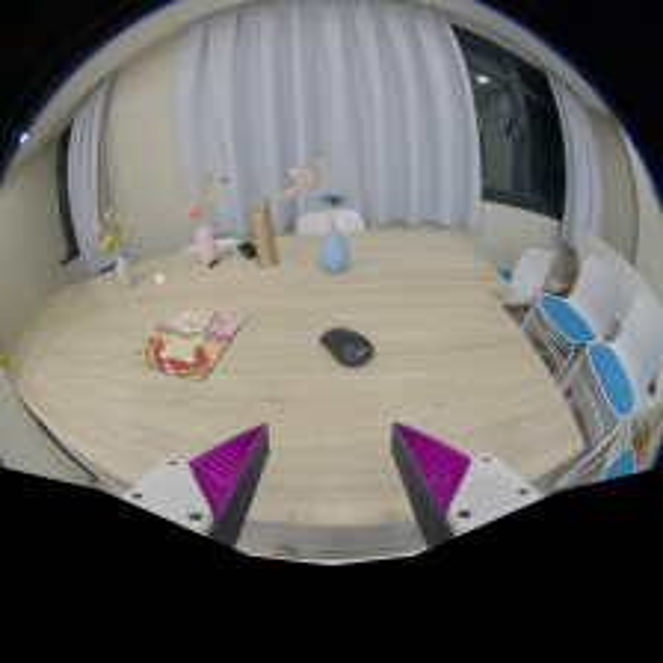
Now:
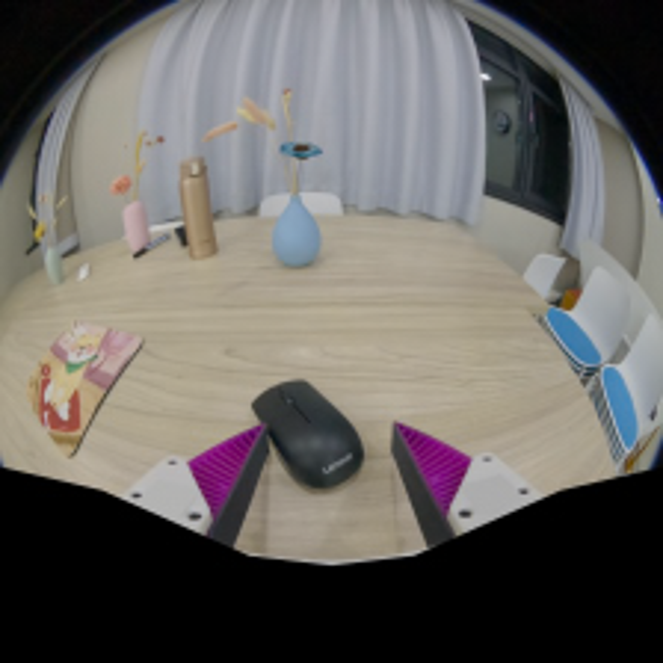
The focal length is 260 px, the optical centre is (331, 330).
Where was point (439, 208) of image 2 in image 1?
[444, 216]
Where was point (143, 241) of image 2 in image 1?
[214, 254]
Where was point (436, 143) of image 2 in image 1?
[437, 160]
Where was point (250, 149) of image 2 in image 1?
[284, 176]
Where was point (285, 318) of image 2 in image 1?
[332, 300]
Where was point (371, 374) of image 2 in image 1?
[379, 324]
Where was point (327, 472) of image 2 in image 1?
[358, 354]
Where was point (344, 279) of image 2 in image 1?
[365, 278]
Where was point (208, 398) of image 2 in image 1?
[297, 337]
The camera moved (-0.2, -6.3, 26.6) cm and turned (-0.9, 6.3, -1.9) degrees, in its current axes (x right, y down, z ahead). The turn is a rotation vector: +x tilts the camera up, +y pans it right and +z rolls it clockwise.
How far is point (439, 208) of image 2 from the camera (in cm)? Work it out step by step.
In image 1: (444, 216)
Lens distortion: too large to triangulate
Depth by eye ≈ 108.5 cm
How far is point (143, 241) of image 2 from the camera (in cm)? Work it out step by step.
In image 1: (214, 254)
Lens distortion: too large to triangulate
Depth by eye ≈ 53.0 cm
